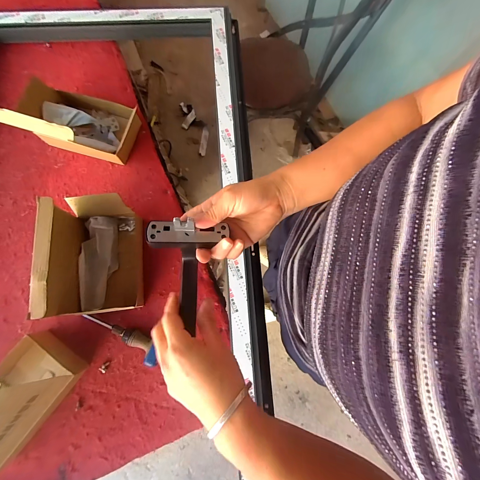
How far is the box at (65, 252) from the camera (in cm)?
43.1
